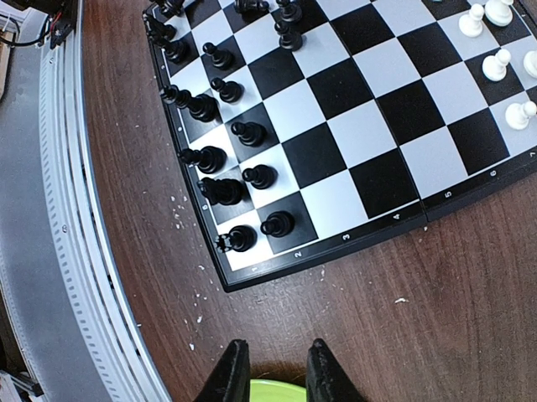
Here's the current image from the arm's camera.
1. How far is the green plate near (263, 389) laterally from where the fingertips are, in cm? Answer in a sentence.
To be in line with the green plate, the fingertips should slide 1 centimeter to the left.
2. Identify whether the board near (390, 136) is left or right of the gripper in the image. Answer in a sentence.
To line up with the board near (390, 136), the gripper must shift right.
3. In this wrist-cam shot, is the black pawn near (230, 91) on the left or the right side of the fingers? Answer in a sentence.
To line up with the black pawn near (230, 91), the gripper must shift left.
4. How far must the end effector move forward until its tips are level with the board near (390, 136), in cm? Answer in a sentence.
The approach-axis offset between the TCP and the board near (390, 136) is 9 centimeters.
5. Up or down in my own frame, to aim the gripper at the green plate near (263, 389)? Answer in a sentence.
In gripper coordinates, pointing straight at the green plate near (263, 389) requires the gripper to move down.
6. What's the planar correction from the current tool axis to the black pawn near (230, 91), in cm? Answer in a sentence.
In the tool frame, pointing the fingers straight at the black pawn near (230, 91) calls for a shift of 3 centimeters to the left and 8 centimeters up.
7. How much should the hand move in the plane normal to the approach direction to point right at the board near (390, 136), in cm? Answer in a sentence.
To line the gripper up with the board near (390, 136) in its own frame, it should move 7 centimeters to the right and 6 centimeters up.
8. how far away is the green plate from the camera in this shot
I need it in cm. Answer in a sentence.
The depth of the green plate is 19 centimeters.
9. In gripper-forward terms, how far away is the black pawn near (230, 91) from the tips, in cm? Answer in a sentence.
In the gripper's forward direction, the gap from the tips to the black pawn near (230, 91) measures 13 centimeters.
